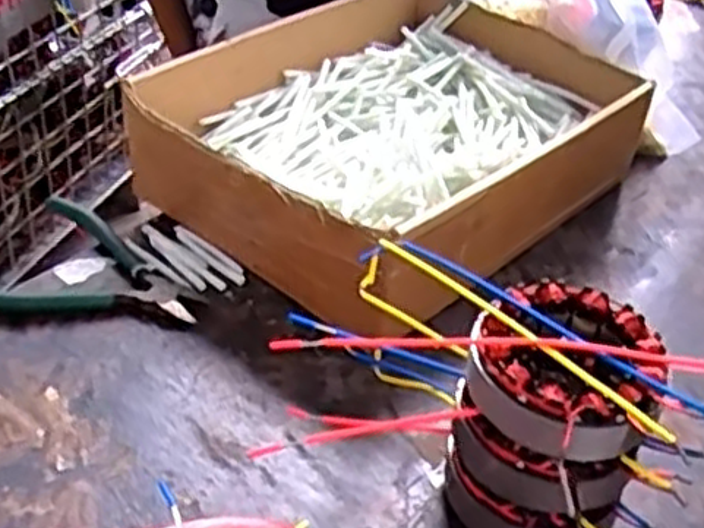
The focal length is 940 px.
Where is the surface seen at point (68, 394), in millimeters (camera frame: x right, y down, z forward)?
(-157, 72, 522)

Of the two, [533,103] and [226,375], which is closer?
[226,375]

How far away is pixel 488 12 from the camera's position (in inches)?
30.28

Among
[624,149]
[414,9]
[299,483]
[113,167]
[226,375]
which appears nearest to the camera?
[299,483]

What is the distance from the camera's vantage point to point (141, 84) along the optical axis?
0.616 meters

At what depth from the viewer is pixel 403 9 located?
77.3 centimetres

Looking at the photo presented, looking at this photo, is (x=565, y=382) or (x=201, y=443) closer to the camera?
(x=565, y=382)

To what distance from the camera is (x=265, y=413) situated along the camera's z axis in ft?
1.705

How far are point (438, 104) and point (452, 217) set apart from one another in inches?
7.73

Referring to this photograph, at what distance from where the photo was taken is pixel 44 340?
0.560 m

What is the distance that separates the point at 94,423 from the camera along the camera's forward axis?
1.656ft

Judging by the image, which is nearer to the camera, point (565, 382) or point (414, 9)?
point (565, 382)

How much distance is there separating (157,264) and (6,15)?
641 mm

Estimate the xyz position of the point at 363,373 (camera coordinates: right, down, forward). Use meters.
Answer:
(0.007, 0.064, 0.547)

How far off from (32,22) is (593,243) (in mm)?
809

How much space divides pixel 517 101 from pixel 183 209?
0.264 meters

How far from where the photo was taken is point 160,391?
52.8 cm

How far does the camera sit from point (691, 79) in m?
0.878

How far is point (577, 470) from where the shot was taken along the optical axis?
1.335ft

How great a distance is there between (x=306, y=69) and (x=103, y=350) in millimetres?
290

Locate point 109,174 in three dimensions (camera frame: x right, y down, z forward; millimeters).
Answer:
(-381, -140, 1469)

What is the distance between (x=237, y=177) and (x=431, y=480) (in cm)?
21.4

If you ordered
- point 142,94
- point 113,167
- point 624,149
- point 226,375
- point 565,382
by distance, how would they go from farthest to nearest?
point 113,167
point 624,149
point 142,94
point 226,375
point 565,382
